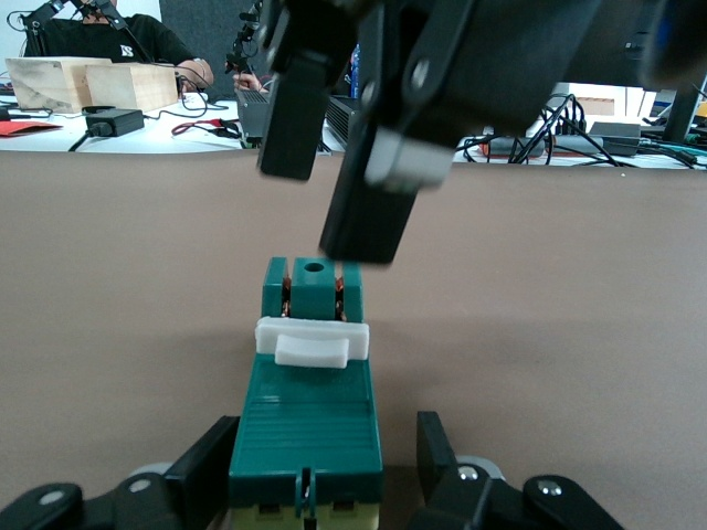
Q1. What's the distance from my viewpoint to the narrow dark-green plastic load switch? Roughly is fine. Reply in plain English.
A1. I'd estimate 5 in.

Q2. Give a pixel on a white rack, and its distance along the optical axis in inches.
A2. I can't spot any white rack.

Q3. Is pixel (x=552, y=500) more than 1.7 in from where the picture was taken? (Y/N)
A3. Y

